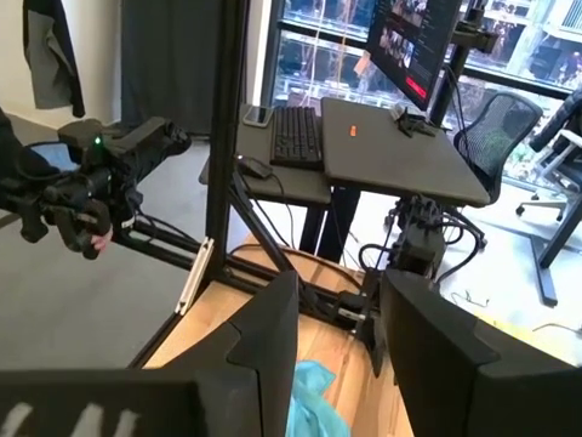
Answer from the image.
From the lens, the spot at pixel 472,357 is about 0.2 feet away.
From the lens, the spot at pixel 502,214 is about 10.8 feet away.
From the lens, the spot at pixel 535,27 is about 10.8 feet away.
